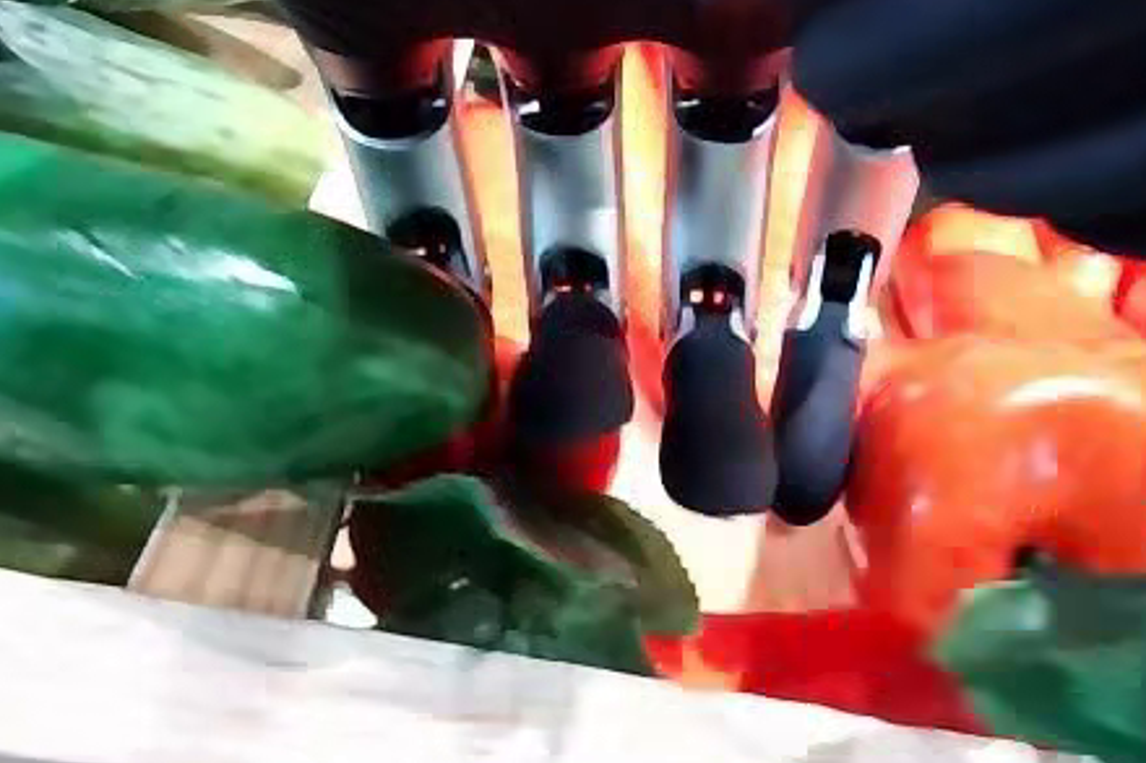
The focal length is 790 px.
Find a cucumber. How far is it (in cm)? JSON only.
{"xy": [48, 308], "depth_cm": 7.5}
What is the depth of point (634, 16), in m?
0.071
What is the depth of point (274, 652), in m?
0.083
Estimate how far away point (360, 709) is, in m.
0.083
